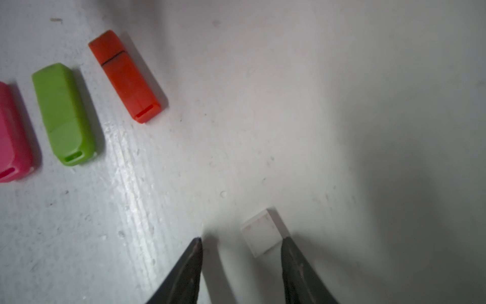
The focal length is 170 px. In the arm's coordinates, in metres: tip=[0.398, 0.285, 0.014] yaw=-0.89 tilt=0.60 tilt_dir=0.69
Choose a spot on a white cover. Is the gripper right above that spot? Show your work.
White cover: pixel (262, 231)
Where the gripper would land: (242, 246)
Error right in the picture ≈ 0.011 m
Error up in the picture ≈ 0.008 m
Picture right, in the arm's axes = (cos(yaw), sin(yaw)) = (cos(-0.89), sin(-0.89)) = (0.629, -0.777)
Picture up, in the arm's axes = (-sin(yaw), cos(yaw)) = (0.777, 0.629)
Move = error right · picture right + error up · picture up = 0.011 · (0.629, -0.777) + 0.008 · (0.777, 0.629) = (0.013, -0.004) m
New position = tip + move = (0.398, 0.285) + (0.013, -0.004) = (0.411, 0.281) m
Length of the move = √(0.013² + (-0.004)²) = 0.014 m
Lined up (within 0.02 m)? 0.014 < 0.02, so yes
